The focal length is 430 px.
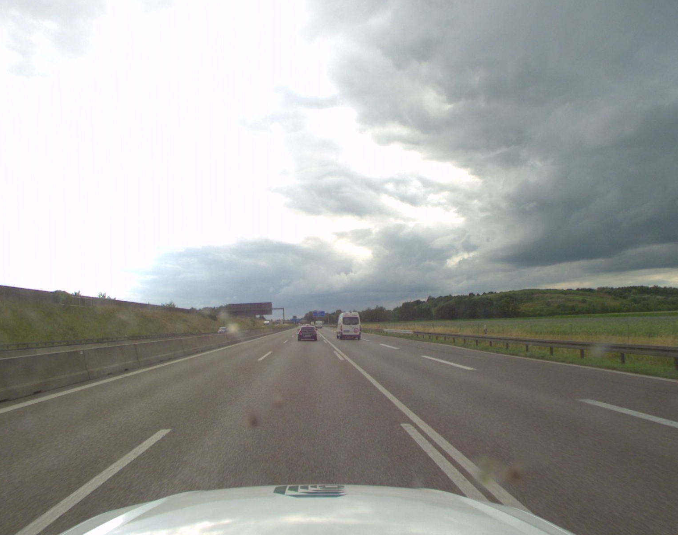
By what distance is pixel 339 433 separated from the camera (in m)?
5.97

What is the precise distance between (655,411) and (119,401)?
10037mm

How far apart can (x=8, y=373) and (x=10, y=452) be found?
4629 mm

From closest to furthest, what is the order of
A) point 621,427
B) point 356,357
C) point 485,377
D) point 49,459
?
point 49,459 → point 621,427 → point 485,377 → point 356,357

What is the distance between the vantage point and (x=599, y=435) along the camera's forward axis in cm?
593

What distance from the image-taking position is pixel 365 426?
6478 mm

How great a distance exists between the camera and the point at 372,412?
7.41 metres

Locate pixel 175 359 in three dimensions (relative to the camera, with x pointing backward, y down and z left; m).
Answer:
(-19.76, 4.35, 7.89)

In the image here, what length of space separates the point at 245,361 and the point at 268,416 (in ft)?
39.2

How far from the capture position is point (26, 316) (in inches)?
2002

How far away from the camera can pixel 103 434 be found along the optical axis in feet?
19.2

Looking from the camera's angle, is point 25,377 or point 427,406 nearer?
point 427,406

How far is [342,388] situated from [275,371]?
14.2 feet

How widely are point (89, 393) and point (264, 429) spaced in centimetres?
600

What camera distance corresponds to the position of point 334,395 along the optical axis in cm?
923

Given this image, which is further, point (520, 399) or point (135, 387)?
point (135, 387)

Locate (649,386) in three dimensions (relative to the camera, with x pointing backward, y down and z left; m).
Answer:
(-10.41, 2.77, -7.13)

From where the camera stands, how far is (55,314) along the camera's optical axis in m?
57.7

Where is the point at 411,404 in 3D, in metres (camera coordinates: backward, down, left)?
(-8.24, 2.62, -1.37)

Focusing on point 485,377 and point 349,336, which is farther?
point 349,336

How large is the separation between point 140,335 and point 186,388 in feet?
232

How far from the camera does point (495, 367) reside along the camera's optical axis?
49.3 feet

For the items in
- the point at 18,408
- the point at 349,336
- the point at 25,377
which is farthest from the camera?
the point at 349,336
